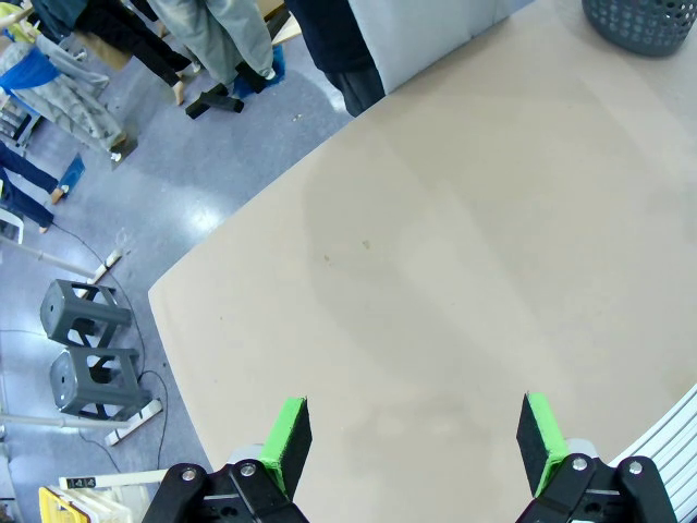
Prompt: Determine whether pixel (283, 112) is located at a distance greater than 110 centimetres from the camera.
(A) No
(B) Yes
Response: (B)

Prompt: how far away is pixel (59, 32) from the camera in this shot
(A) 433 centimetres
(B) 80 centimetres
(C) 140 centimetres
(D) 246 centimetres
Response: (C)

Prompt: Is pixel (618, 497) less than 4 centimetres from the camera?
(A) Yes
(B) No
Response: (B)

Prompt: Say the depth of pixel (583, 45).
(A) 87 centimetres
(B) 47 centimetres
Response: (B)

